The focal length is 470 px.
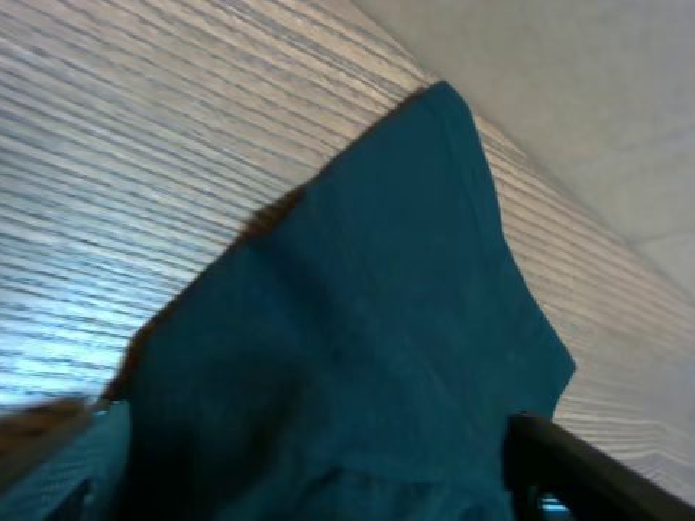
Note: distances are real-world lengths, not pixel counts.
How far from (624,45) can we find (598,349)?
18.8 cm

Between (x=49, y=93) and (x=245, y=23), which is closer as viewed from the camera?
(x=49, y=93)

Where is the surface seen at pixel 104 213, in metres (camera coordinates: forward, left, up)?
(0.107, 0.057, 0.011)

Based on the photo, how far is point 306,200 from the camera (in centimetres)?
14.8

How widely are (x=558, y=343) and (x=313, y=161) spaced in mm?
185

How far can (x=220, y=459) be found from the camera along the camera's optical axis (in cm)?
11.3

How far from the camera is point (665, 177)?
0.957 ft

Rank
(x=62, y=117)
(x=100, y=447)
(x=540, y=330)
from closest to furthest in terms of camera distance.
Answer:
(x=100, y=447) → (x=62, y=117) → (x=540, y=330)

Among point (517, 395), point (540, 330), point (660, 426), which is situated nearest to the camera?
point (517, 395)

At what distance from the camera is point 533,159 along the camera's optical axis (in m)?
0.281

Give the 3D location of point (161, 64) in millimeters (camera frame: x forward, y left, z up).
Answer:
(123, 50, 52)

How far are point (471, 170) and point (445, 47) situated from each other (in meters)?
0.054

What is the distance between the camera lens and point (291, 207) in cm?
14.7

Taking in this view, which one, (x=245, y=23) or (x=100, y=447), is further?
(x=245, y=23)

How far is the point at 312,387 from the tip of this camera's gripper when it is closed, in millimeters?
40

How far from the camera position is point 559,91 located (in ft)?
0.740

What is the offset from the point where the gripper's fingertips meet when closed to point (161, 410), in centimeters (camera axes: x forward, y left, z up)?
(0.9, 3.6, 0.0)

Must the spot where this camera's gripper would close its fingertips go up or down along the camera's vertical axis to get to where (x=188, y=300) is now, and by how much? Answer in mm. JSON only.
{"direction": "up", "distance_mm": 24}

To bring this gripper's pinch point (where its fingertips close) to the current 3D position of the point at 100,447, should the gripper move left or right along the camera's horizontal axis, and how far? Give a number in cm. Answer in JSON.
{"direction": "left", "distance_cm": 3.8}

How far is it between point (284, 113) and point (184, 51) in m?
0.035

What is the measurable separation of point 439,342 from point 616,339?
212 mm

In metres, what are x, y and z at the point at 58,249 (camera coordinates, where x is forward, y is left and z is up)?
(0.099, 0.063, 0.002)

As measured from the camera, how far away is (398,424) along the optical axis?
0.159m

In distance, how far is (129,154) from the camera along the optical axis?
113 millimetres

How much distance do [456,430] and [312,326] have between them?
8.3cm

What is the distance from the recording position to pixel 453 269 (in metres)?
0.195

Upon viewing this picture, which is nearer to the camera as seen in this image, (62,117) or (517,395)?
(62,117)
